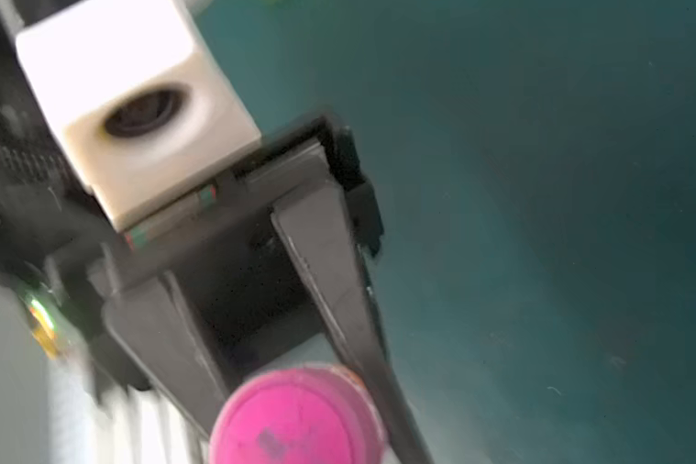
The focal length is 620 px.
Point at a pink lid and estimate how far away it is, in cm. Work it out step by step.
Location: (295, 447)
Edges: (209, 460), (380, 460)
Apparent size = 380 - 209 = 171 px
Actual size: about 3.5 cm
Distance = focal length * actual size / apparent size = 620 * 3.5 / 171 = 12.7 cm
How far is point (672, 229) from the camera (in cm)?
32.7
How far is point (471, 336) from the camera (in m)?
0.365
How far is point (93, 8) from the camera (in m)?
0.125
